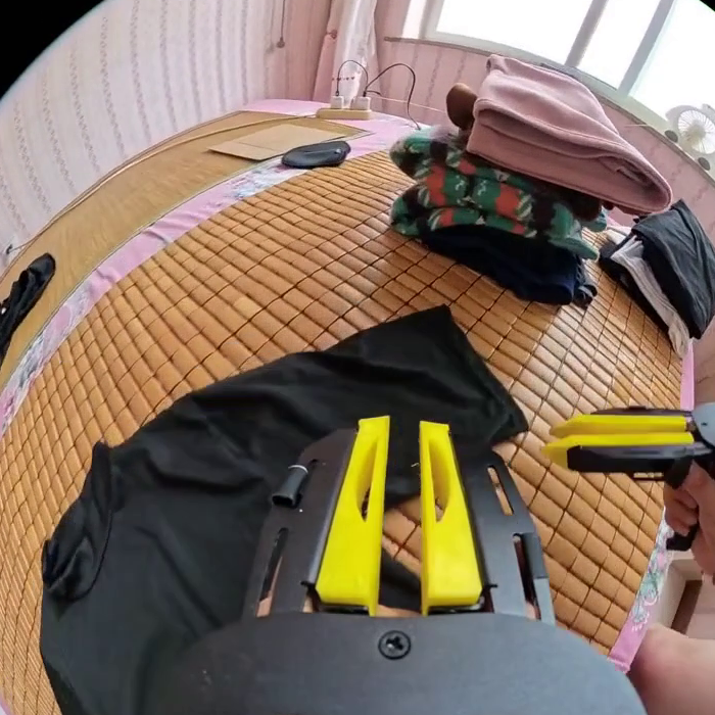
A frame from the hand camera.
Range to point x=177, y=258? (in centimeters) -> about 54.9 cm
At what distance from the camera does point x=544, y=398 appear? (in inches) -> about 14.1 in
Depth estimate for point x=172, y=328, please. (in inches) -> about 17.3 in
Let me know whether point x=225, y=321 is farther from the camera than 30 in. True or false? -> false
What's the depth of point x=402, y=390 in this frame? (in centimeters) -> about 36.1 cm
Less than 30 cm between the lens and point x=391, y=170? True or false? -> false
